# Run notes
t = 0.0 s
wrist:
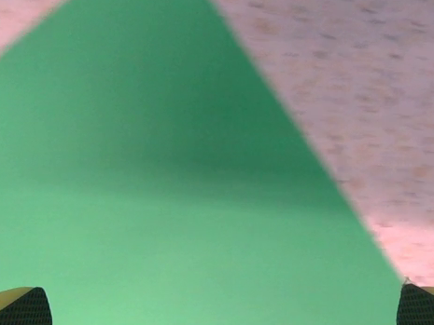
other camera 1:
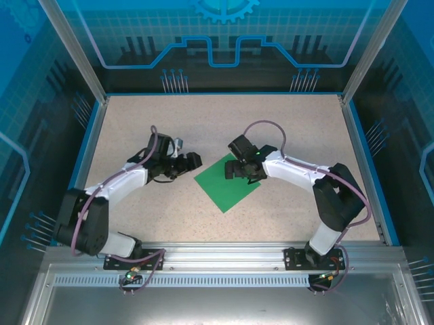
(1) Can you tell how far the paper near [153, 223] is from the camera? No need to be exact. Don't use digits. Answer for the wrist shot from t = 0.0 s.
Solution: Fifteen centimetres.
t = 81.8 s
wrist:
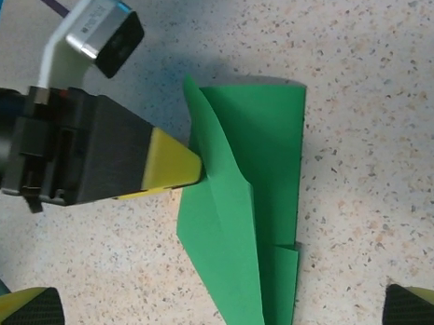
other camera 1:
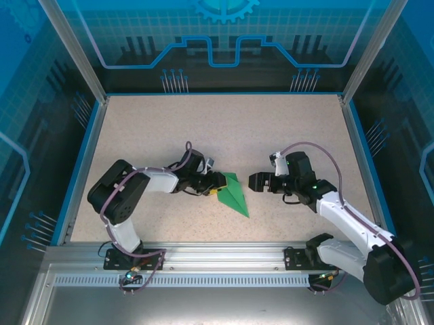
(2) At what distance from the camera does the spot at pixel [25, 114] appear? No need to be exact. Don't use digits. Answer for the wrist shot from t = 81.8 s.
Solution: Nineteen centimetres.
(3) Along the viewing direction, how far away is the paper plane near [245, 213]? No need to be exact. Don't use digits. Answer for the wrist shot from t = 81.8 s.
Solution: Twenty-one centimetres.
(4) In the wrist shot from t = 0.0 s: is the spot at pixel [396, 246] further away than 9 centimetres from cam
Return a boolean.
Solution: True
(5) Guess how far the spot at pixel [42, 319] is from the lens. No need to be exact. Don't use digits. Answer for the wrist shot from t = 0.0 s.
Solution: Nine centimetres.
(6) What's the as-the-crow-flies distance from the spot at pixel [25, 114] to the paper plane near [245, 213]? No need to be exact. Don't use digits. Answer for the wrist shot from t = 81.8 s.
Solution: Thirteen centimetres.
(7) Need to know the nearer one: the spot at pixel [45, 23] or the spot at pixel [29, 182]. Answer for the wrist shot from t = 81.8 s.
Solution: The spot at pixel [29, 182].
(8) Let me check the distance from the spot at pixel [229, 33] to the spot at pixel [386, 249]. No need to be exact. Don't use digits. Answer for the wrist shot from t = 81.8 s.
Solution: Eighteen centimetres.
